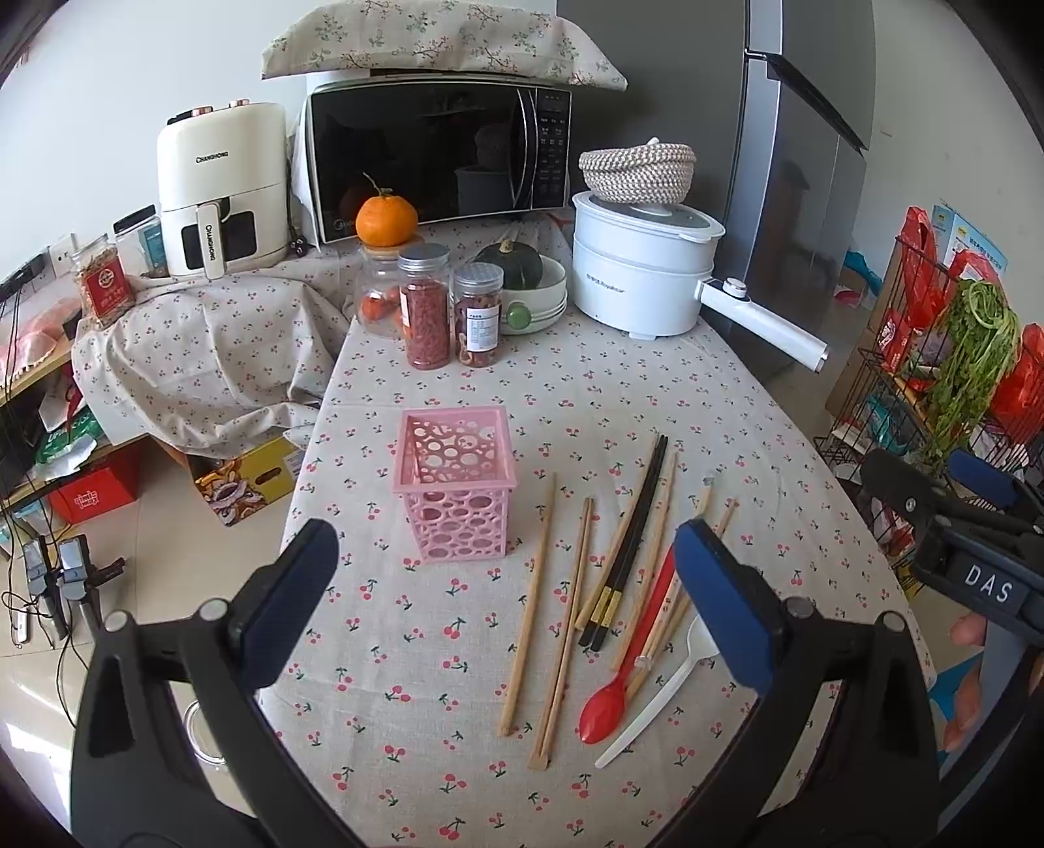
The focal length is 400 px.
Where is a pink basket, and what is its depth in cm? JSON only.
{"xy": [455, 460], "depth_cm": 32.2}
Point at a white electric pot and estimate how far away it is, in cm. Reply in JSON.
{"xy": [643, 263], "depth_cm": 48.3}
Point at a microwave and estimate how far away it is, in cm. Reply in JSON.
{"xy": [465, 145], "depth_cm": 54.3}
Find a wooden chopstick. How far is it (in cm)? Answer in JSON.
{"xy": [549, 513], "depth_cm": 33.9}
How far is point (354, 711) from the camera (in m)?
0.200
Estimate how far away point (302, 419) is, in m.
0.646
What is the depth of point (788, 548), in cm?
29.8
